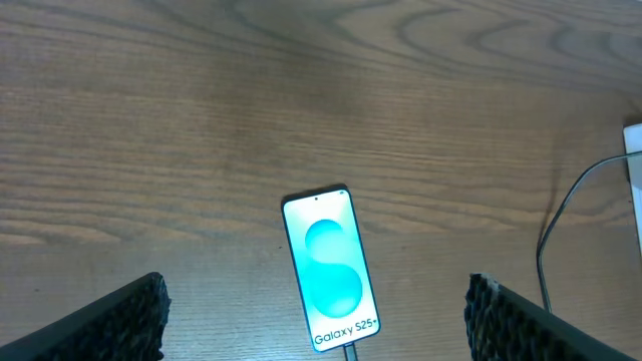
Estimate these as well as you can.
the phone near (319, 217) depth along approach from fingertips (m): 0.217
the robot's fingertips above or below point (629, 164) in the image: below
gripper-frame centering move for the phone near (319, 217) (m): 0.004 left / 0.111 down
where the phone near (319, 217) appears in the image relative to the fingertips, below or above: above
